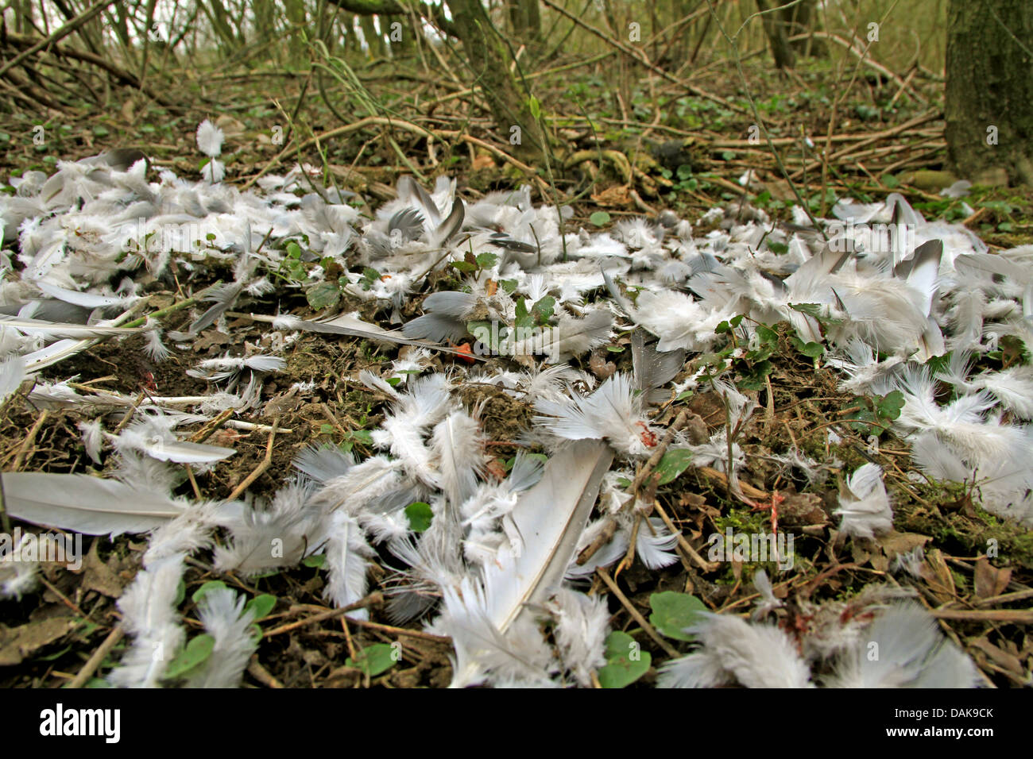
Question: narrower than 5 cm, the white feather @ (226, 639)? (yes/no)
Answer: Yes

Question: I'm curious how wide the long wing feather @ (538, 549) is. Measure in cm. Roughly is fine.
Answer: 3 cm

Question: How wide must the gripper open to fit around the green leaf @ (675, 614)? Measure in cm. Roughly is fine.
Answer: 2 cm

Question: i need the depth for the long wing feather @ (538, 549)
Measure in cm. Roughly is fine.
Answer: 29 cm

